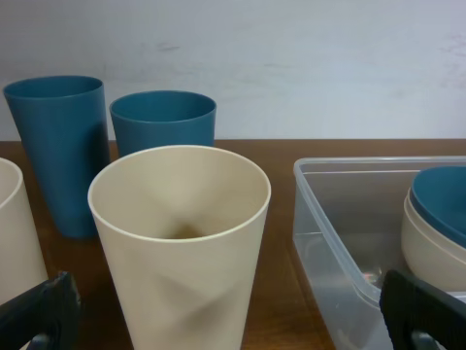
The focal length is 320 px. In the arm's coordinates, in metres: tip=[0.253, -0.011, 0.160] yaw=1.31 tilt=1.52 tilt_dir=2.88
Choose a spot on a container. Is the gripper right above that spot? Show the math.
Container: at (352, 189)
Going straight down, the gripper lands: below the image
Error right in the image ≈ 0.139 m
Error up in the image ≈ 0.240 m
Image right, in the arm's axes = (cos(yaw), sin(yaw)) = (cos(1.31), sin(1.31)) = (0.258, 0.966)
Image up, in the arm's axes = (-sin(yaw), cos(yaw)) = (-0.966, 0.258)
Move = error right * image right + error up * image up = 0.139 * (0.258, 0.966) + 0.240 * (-0.966, 0.258) = (-0.196, 0.196) m
Target = tip + move = (0.253, -0.011) + (-0.196, 0.196) = (0.057, 0.185) m
Length of the move = sqrt((-0.196)^2 + 0.196^2) = 0.277 m
Lined up (within 0.02 m)? 0.277 >= 0.02, so no
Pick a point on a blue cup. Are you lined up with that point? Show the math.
Blue cup: at (56, 103)
Going straight down, the gripper lands: below the image
Error right in the image ≈ -0.158 m
Error up in the image ≈ 0.207 m
Image right, in the arm's axes = (cos(yaw), sin(yaw)) = (cos(1.31), sin(1.31)) = (0.258, 0.966)
Image up, in the arm's axes = (-sin(yaw), cos(yaw)) = (-0.966, 0.258)
Move = error right * image right + error up * image up = -0.158 * (0.258, 0.966) + 0.207 * (-0.966, 0.258) = (-0.241, -0.099) m
Target = tip + move = (0.253, -0.011) + (-0.241, -0.099) = (0.012, -0.110) m
Length of the move = sqrt((-0.241)^2 + (-0.099)^2) = 0.261 m
Lined up (within 0.02 m)? 0.261 >= 0.02, so no
